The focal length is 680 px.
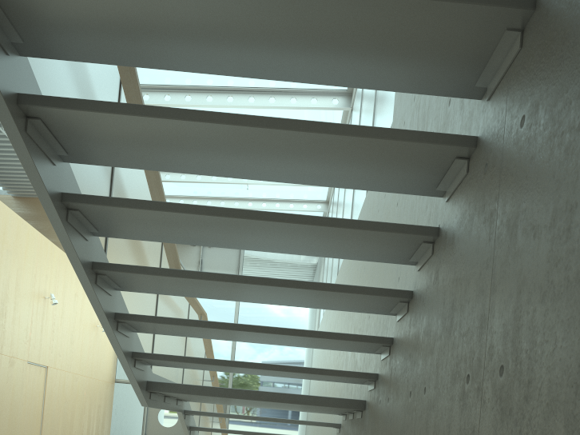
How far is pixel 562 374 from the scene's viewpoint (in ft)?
4.39

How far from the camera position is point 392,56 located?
2.25 metres

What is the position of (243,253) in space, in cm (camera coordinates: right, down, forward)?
(-114, 86, 1697)

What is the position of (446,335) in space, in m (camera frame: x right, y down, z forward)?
(0.56, 0.41, 2.42)

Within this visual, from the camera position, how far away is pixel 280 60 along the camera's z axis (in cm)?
233

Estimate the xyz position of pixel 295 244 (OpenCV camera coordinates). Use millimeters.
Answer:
(23, 120, 3109)

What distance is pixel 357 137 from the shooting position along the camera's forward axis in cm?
241

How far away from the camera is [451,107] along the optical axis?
9.61ft

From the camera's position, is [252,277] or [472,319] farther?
[252,277]

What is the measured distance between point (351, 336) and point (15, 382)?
26.7ft

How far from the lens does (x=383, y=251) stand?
10.1ft

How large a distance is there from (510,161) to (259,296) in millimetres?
1785

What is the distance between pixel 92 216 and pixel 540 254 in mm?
1977

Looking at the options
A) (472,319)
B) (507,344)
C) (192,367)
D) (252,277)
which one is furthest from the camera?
(192,367)

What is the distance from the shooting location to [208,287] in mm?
3404

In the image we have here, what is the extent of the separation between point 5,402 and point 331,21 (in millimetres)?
9335

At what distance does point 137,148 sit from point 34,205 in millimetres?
12362

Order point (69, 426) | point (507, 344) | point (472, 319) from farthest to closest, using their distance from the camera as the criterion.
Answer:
point (69, 426), point (472, 319), point (507, 344)

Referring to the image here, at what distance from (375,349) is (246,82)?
279 inches

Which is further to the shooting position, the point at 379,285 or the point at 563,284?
the point at 379,285

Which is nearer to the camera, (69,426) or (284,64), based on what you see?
(284,64)

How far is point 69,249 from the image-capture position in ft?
9.88

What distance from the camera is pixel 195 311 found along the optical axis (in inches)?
247
